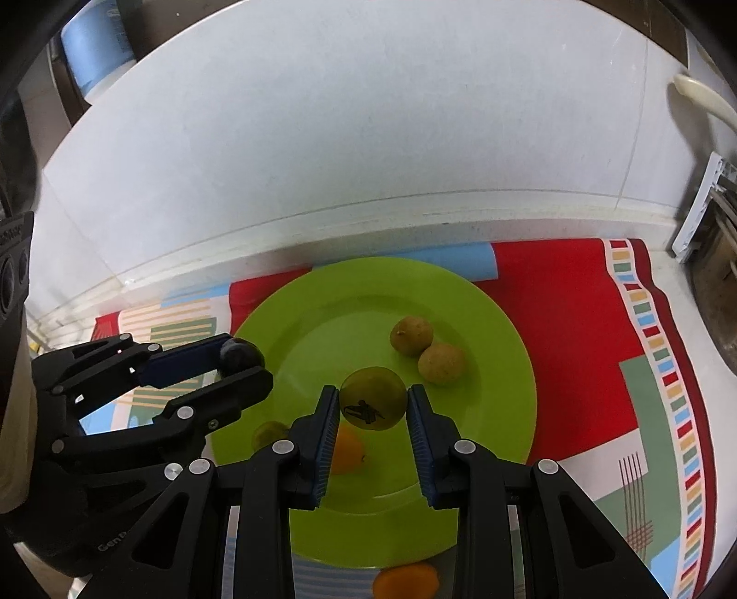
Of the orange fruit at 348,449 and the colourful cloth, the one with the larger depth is the colourful cloth.
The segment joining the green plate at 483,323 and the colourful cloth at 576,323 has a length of 8.7 cm.
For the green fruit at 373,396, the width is 2.7 cm.
